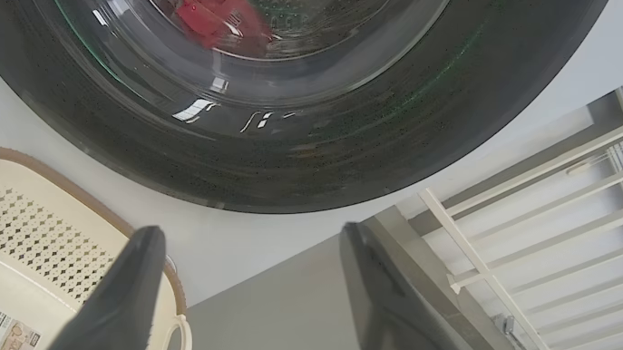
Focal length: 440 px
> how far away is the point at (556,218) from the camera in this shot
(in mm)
1796 millimetres.
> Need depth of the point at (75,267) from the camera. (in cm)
51.4 centimetres.
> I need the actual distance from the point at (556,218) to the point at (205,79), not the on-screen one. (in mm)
1719 millimetres.
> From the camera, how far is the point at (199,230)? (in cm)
50.9 centimetres.
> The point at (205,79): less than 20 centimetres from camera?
No.
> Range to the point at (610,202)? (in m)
1.747 metres.
